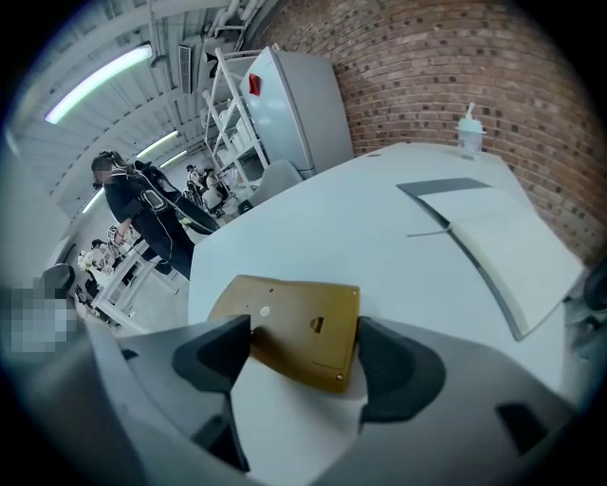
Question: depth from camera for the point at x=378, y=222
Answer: approx. 209 millimeters

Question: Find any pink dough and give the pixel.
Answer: No pink dough in view, so I can't say.

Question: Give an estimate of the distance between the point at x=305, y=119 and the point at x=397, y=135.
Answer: approx. 703 millimeters

